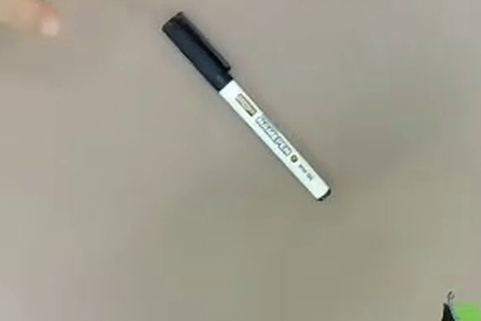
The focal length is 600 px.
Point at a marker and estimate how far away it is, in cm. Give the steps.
Pixel: (193, 45)
Edge pixels: (169, 19), (328, 195)
Size in pixels = sqrt((328 - 169)^2 + (195 - 19)^2) = 237 px
Physical size ≈ 13.8 cm
Distance from the camera = focal length * physical size / size in pixels = 600 * 13.8 / 237 = 34.9 cm
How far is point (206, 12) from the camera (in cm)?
34.0
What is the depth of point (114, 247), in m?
0.382
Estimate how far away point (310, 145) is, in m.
0.347
